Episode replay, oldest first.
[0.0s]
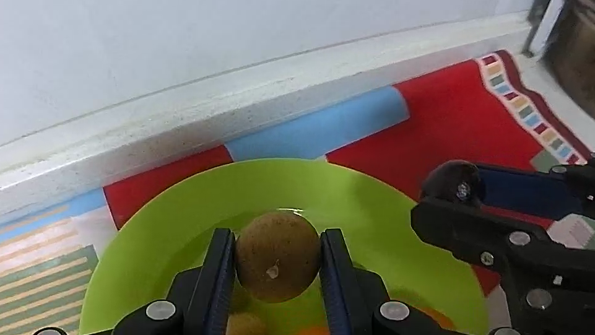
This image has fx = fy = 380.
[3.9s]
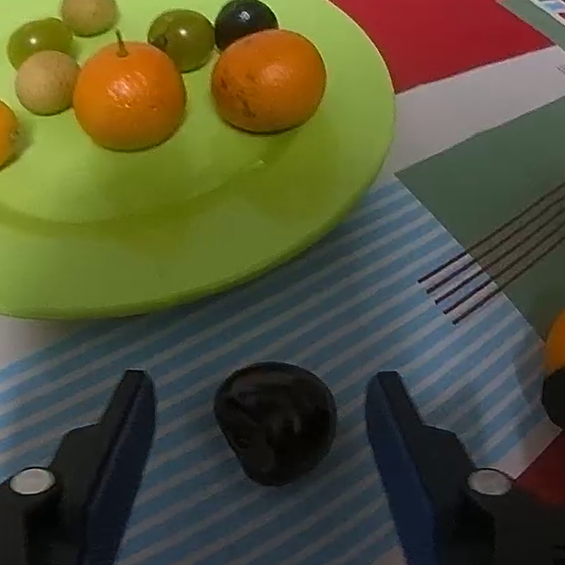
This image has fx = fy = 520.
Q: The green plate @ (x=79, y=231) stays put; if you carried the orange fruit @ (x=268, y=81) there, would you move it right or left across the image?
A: left
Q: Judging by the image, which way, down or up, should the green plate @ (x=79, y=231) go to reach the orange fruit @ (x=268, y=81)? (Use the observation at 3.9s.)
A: up
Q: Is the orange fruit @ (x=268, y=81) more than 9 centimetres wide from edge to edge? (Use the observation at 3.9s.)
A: no
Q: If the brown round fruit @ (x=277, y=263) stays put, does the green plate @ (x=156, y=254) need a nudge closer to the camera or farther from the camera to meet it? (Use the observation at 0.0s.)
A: closer
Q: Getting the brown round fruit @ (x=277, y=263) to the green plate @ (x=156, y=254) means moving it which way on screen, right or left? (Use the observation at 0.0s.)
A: left
